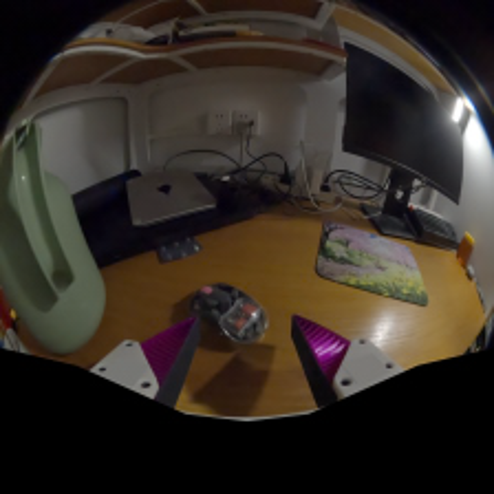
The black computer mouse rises 2.7 cm from the table.
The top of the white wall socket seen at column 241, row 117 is 24.9 cm above the table.
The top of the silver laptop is 7.1 cm above the table.
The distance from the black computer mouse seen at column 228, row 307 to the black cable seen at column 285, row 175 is 47.2 cm.
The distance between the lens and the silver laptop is 38.5 cm.
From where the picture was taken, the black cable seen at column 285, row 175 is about 55.7 cm away.
